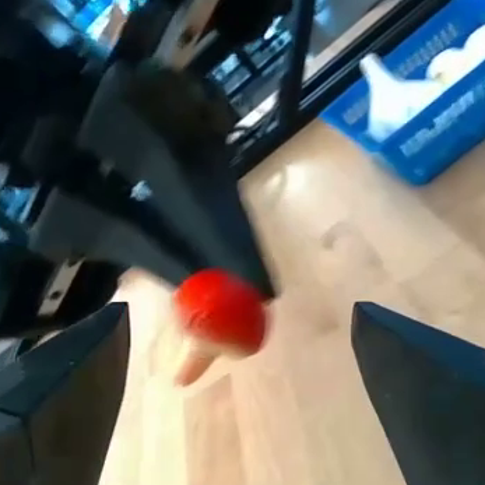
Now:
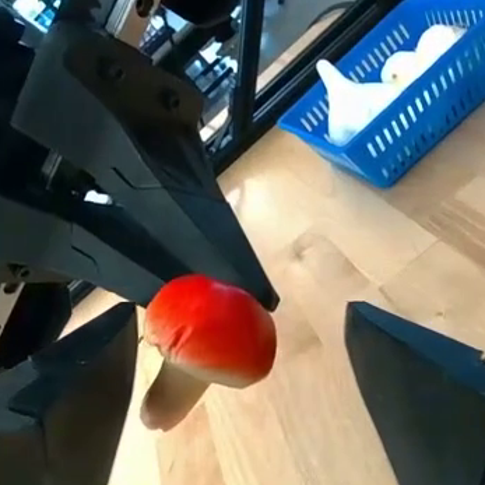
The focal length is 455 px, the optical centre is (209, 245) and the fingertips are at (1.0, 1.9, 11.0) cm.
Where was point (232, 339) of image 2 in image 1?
[234, 324]
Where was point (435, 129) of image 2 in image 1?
[473, 131]
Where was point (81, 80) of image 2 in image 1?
[132, 108]
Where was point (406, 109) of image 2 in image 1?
[443, 111]
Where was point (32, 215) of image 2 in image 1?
[89, 211]
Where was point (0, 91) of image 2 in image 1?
[68, 113]
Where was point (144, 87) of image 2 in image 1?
[184, 107]
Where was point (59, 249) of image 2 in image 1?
[109, 239]
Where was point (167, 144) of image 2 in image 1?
[198, 158]
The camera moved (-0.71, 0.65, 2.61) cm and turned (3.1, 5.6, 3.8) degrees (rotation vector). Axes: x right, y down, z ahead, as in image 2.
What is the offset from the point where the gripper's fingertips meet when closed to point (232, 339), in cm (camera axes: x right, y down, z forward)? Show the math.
Same point in image 1: (234, 324)
Lens distortion: small
Corrected for the turn = (234, 324) rotated by (-3.1, -5.6, -3.8) degrees = (196, 349)
Disparity in x = 196 - 232 = -36 px
Pixels from centre = 196 - 209 = -13 px
Depth = (focal length * move right - pixels from centre * move ahead) / disparity = (455 * (-0.71) - (-13) * 2.61) / (-36) = (-323.05 - (-33.93)) / (-36) = -289.12 / (-36) = 8.0 cm
Right of the camera = (x - centre x) * depth / focal length = (232 - 209) * 8.0 / 455 = 0.4 cm
Down from the camera = (y - centre y) * depth / focal length = (339 - 245) * 8.0 / 455 = 1.7 cm
Offset = (right, down, depth) - fingertips = (0.4, 1.7, 8.0) - (1.0, 1.9, 11.0) = (-0.6, -0.2, -3.0) cm
If I closed now, would that point be between the fingertips? maybe
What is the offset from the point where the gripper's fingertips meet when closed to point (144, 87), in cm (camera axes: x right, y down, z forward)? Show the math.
Same point in image 1: (184, 107)
Lens distortion: small
Corrected for the turn = (184, 107) rotated by (-3.1, -5.6, -3.8) degrees = (131, 136)
Disparity in y = 136 - 87 = 49 px
Pixels from centre = 136 - 245 = -109 px
Depth = (focal length * move down - pixels from centre * move ahead) / disparity = (455 * 0.65 - (-109) * 2.61) / 49 = (295.75 - (-284.49)) / 49 = 580.24 / 49 = 11.8 cm
Right of the camera = (x - centre x) * depth / focal length = (144 - 209) * 11.8 / 455 = -1.7 cm
Down from the camera = (y - centre y) * depth / focal length = (87 - 245) * 11.8 / 455 = -4.1 cm
Offset = (right, down, depth) - fingertips = (-1.7, -4.1, 11.8) - (1.0, 1.9, 11.0) = (-2.7, -6.0, 0.8) cm
If I closed now, would that point be between the fingertips? no
